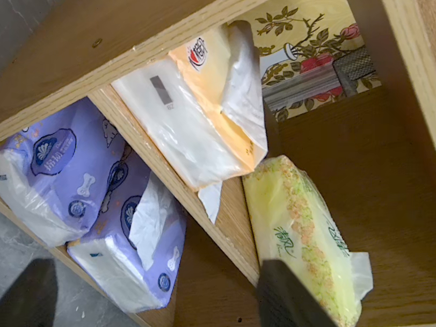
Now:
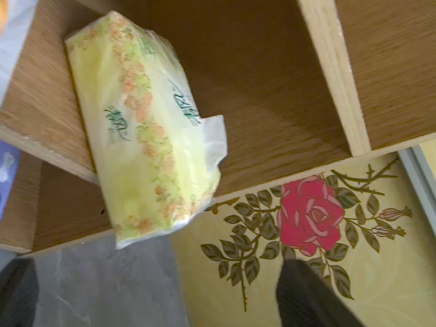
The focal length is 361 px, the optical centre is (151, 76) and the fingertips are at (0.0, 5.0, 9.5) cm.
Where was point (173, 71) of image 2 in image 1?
[323, 207]
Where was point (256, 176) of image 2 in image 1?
[395, 318]
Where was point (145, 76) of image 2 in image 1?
[308, 209]
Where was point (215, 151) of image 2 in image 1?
[361, 283]
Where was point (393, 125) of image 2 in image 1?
out of view
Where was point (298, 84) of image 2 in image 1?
[433, 239]
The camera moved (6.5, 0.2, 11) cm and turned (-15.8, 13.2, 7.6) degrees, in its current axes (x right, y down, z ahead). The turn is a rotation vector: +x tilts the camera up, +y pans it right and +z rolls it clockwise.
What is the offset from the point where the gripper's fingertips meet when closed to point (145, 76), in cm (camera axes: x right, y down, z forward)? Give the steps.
Same point in image 1: (308, 209)
Lens distortion: small
Corrected for the turn = (308, 209) rotated by (15.8, -13.2, -7.6) degrees = (219, 85)
Parallax in x = 219 - 145 = 74 px
Pixels from centre = 219 - 151 = 68 px
Depth = (focal length * move right - pixels from centre * move ahead) / parallax = (361 * 6.5 - 68 * 11) / 74 = (2346.5 - 748) / 74 = 1598.5 / 74 = 21.6 cm
Right of the camera = (x - centre x) * depth / focal length = (145 - 151) * 21.6 / 361 = -0.4 cm
Down from the camera = (y - centre y) * depth / focal length = (76 - 76) * 21.6 / 361 = 0.0 cm
Offset = (right, down, depth) - fingertips = (-0.4, 0.0, 21.6) - (0.0, 5.0, 9.5) = (-0.4, -5.0, 12.1) cm
Between the fingers? no
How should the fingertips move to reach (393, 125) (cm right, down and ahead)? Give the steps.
Same point in image 1: out of view, so can't triangulate
Depth by eye: about 23.2 cm
Right of the camera: about 15.6 cm
Down from the camera: about 3.0 cm
Offset = (right, down, depth) - fingertips = (15.6, 3.0, 23.2) - (0.0, 5.0, 9.5) = (15.6, -2.0, 13.7) cm
Between the fingers? no
